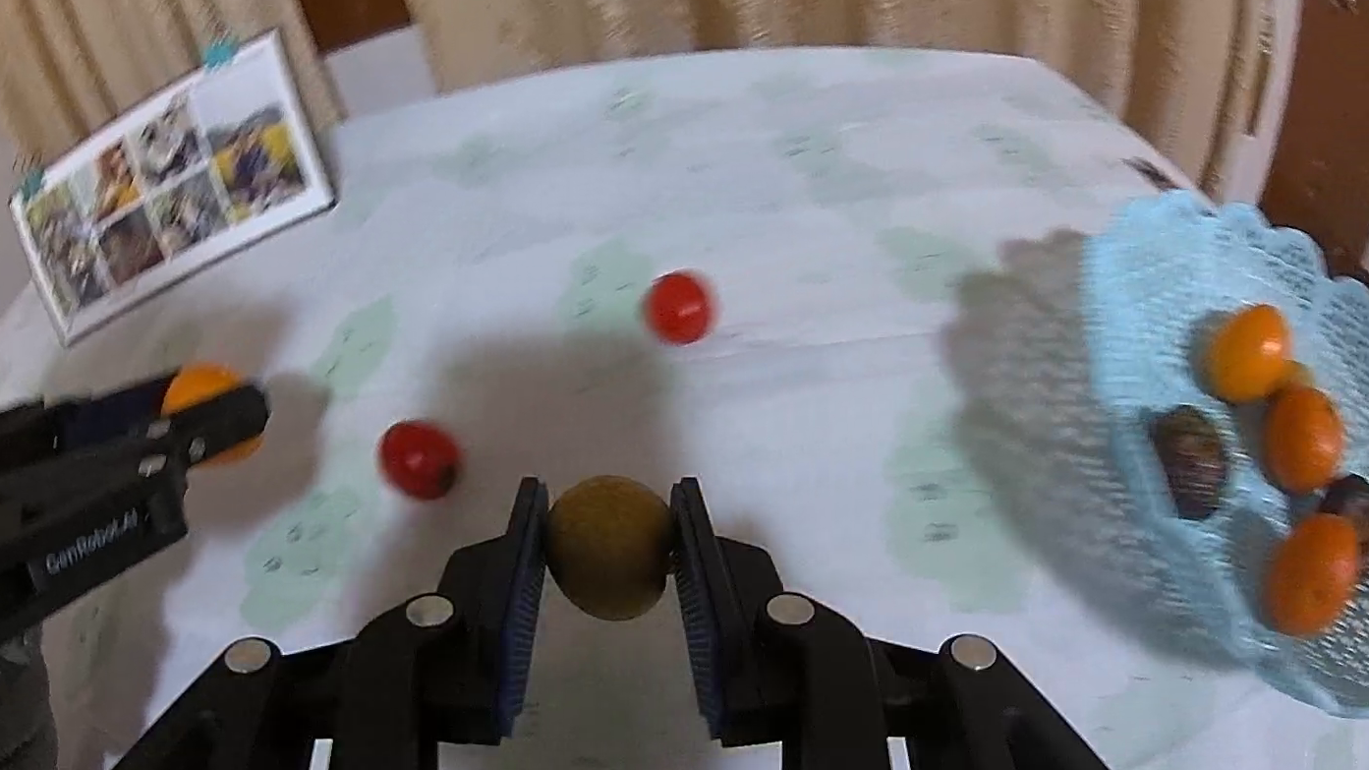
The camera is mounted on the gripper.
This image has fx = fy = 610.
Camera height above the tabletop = 162 millimetres.
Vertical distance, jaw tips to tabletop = 48 millimetres.
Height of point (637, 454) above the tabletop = 0 millimetres.
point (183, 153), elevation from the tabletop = 84 millimetres.
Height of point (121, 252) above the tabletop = 43 millimetres.
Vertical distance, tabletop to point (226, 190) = 44 millimetres.
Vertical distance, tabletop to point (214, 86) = 118 millimetres.
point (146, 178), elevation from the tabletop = 82 millimetres.
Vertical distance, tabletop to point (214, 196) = 44 millimetres.
